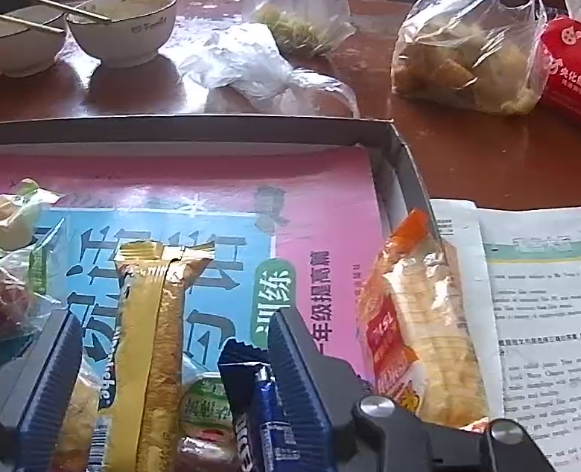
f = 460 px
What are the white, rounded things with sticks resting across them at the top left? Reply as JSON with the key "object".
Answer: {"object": "bowls"}
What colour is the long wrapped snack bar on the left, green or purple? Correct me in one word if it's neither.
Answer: Gold
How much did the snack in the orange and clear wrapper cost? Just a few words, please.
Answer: Can't tell from the photo.
Seen from the camera, which is farther off, the tray at (176, 132) or the blue packet at (273, 455)?
Answer: tray
